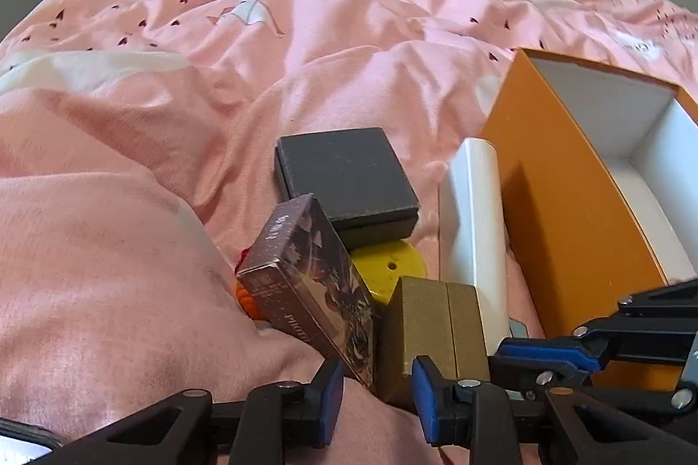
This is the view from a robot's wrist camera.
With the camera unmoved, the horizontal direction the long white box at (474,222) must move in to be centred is left.
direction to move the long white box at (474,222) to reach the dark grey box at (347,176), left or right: left
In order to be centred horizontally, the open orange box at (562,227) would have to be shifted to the left.
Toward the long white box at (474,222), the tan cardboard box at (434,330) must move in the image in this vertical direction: up.
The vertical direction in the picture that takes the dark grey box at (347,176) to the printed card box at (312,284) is down.
